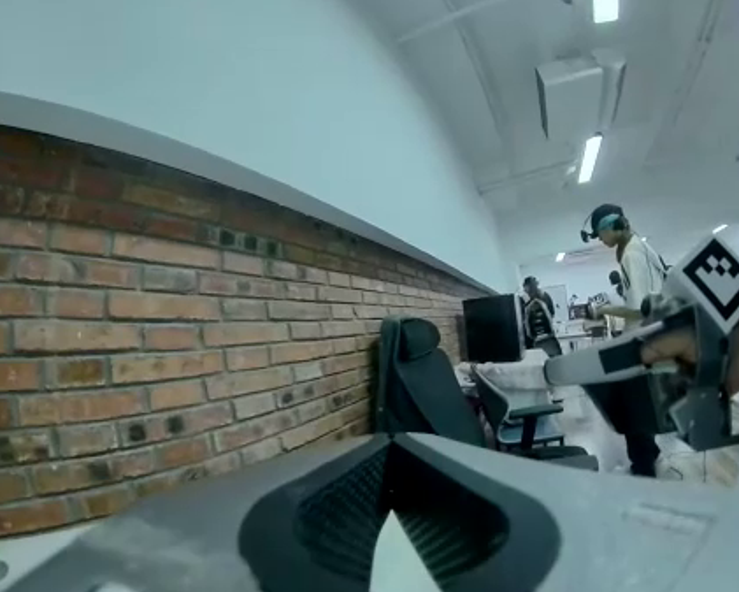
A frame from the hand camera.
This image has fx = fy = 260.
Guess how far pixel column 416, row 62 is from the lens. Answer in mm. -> Pixel column 416, row 62 sits about 1786 mm away.
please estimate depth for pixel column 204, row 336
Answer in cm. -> Maybe 52.5 cm.
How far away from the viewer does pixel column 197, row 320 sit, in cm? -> 51.9 cm from the camera.
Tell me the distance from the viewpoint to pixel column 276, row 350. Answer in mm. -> It's roughly 673 mm from the lens.
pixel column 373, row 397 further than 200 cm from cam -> No
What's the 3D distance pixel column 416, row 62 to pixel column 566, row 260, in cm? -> ~419.6 cm
